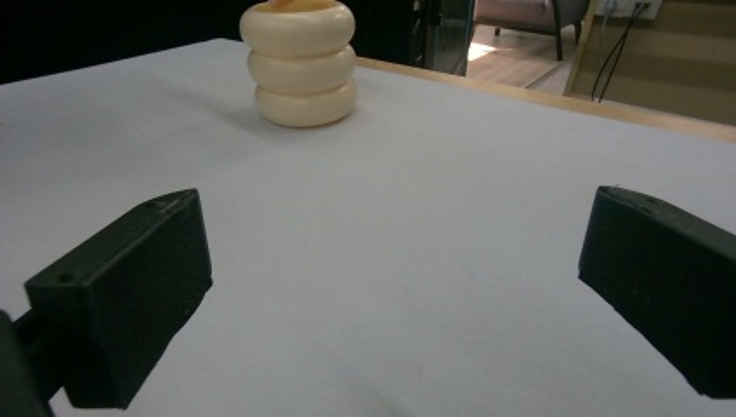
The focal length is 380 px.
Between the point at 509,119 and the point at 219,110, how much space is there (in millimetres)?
300

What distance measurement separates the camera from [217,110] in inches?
15.84

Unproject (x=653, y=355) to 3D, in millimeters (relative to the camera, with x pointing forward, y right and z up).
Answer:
(161, 123, -63)

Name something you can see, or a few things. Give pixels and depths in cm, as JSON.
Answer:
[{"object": "cup", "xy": [301, 63], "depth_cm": 32.2}]

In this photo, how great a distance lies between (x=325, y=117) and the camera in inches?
13.98

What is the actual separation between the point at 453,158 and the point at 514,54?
10.883ft

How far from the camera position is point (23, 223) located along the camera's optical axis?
0.814 ft

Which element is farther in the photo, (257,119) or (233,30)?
(233,30)

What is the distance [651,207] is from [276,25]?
0.300m

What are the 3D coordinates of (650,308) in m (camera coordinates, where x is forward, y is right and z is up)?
(0.074, 0.056, -0.020)

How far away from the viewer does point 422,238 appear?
22.7 centimetres

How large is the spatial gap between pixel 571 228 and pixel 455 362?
125 mm

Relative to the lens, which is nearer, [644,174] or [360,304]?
[360,304]

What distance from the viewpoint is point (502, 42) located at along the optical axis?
3497mm

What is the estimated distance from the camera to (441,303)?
188 mm

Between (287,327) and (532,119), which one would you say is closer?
(287,327)

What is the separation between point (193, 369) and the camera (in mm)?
161

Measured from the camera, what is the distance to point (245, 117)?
0.384 meters
